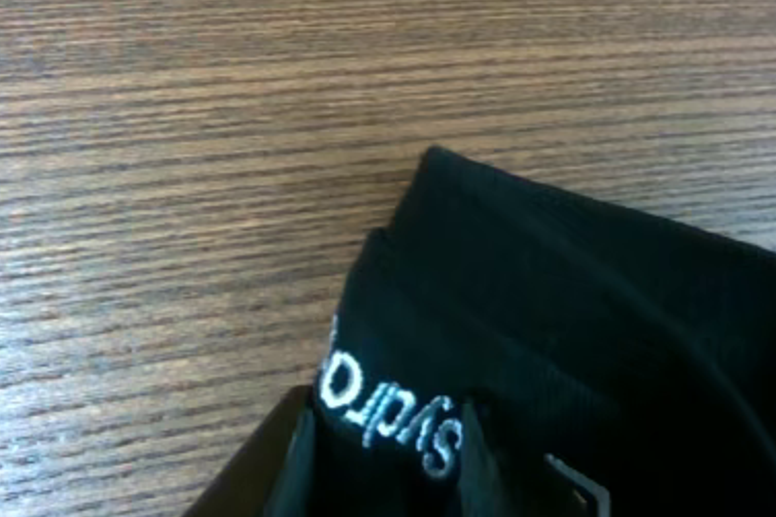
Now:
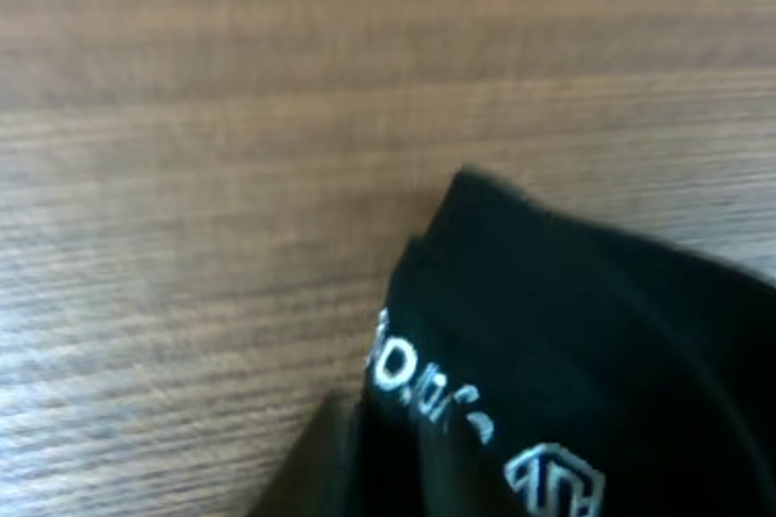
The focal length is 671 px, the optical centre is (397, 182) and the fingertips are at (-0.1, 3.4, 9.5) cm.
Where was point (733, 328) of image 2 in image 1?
[762, 330]
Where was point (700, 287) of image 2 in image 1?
[723, 281]
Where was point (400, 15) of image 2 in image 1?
out of view
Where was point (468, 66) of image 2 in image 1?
[457, 31]
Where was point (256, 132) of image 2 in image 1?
[210, 104]
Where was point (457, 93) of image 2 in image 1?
[445, 62]
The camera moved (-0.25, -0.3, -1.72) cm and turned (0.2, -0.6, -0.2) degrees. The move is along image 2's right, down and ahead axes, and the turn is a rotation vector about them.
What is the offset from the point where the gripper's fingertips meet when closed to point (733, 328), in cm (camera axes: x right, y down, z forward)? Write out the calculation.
In image 1: (762, 330)
Lens distortion: small
Without the rotation = (762, 330) rotated by (-0.2, 0.6, 0.2) degrees = (771, 335)
Disparity in x = 771 − 733 = 38 px
Pixels from centre = 771 − 397 = 374 px
Depth = (focal length × move right − pixels from centre × move ahead) / disparity = (671 × (-0.25) − 374 × (-1.72)) / 38 = (-167.75 − (-643.28)) / 38 = 475.53 / 38 = 12.5 cm
Right of the camera = (x − centre x) × depth / focal length = (733 − 397) × 12.5 / 671 = 6.3 cm
Down from the camera = (y − centre y) × depth / focal length = (328 − 182) × 12.5 / 671 = 2.7 cm
From the fingertips = (right, down, depth) − fingertips = (6.3, 2.7, 12.5) − (-0.1, 3.4, 9.5) = (6.4, -0.7, 3.0) cm
Between the fingers? no
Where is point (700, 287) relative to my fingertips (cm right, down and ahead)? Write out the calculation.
In image 1: (723, 281)
Lens distortion: small
Without the rotation = (723, 281) rotated by (-0.2, 0.6, 0.2) degrees = (732, 285)
Disparity in x = 732 − 700 = 32 px
Pixels from centre = 732 − 397 = 335 px
Depth = (focal length × move right − pixels from centre × move ahead) / disparity = (671 × (-0.25) − 335 × (-1.72)) / 32 = (-167.75 − (-576.2)) / 32 = 408.45 / 32 = 12.8 cm
Right of the camera = (x − centre x) × depth / focal length = (700 − 397) × 12.8 / 671 = 5.8 cm
Down from the camera = (y − centre y) × depth / focal length = (287 − 182) × 12.8 / 671 = 2.0 cm
From the fingertips = (right, down, depth) − fingertips = (5.8, 2.0, 12.8) − (-0.1, 3.4, 9.5) = (5.9, -1.4, 3.3) cm
Between the fingers? no
